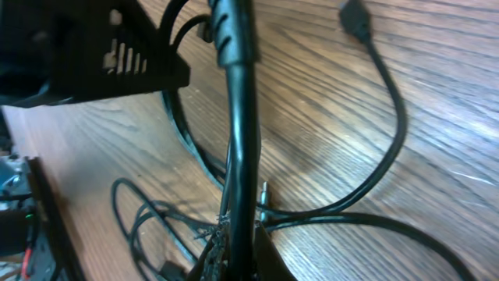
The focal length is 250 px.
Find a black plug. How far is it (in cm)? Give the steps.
Location: (354, 12)
Edges: (341, 21), (369, 21)
Apparent span = 369 - 341 = 28 px
Actual span: about 1.9 cm
Depth = focal length * actual span / apparent span = 250 * 1.9 / 28 = 17.0 cm
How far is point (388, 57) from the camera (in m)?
0.159
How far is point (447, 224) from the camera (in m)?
0.132
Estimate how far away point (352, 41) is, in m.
0.173
